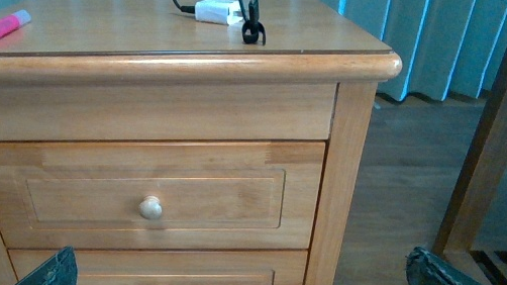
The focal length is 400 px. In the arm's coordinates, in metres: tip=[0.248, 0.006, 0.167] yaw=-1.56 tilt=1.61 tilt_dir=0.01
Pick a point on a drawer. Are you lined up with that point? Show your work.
Drawer: at (71, 203)
Where the gripper would land if lowered vertically: below the picture
Error right in the picture ≈ -0.164 m
Error up in the picture ≈ 0.305 m
Picture right, in the arm's axes = (cos(yaw), sin(yaw)) = (cos(-1.56), sin(-1.56)) = (0.011, -1.000)
Picture up, in the arm's axes = (-sin(yaw), cos(yaw)) = (1.000, 0.011)
Move = error right × picture right + error up × picture up = -0.164 × (0.011, -1.000) + 0.305 × (1.000, 0.011) = (0.303, 0.167) m
Target = tip + move = (0.248, 0.006) + (0.303, 0.167) = (0.551, 0.173) m
Distance to move = √(0.303² + 0.167²) = 0.346 m
Lined up (within 0.02 m)? 0.346 ≥ 0.02, so no
